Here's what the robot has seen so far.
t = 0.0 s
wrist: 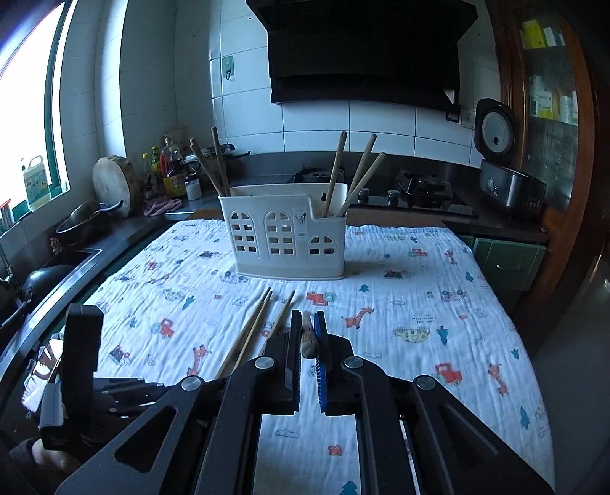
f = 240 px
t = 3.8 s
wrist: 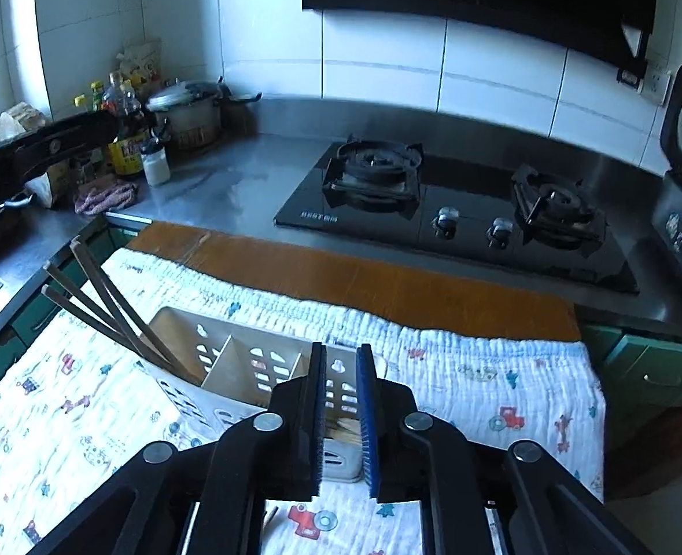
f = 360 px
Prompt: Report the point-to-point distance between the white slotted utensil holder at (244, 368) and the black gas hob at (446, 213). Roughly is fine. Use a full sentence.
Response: The white slotted utensil holder at (244, 368) and the black gas hob at (446, 213) are 48cm apart.

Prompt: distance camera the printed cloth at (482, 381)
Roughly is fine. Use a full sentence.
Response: Seen from the camera, the printed cloth at (482, 381) lies at a depth of 40cm.

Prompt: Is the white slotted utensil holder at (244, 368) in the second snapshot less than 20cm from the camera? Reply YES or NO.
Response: NO.

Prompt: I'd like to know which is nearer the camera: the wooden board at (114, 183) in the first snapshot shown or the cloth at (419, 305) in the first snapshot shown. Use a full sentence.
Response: Between the wooden board at (114, 183) in the first snapshot shown and the cloth at (419, 305) in the first snapshot shown, the one that comes first in depth is the cloth.

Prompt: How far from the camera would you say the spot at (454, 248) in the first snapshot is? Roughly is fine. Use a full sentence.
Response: The picture puts the spot at (454, 248) in the first snapshot at a depth of 45cm.

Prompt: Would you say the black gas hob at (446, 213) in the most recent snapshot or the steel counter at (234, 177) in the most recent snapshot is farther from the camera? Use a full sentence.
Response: Comparing how far the black gas hob at (446, 213) in the most recent snapshot and the steel counter at (234, 177) in the most recent snapshot are from the camera, the farther is the steel counter.

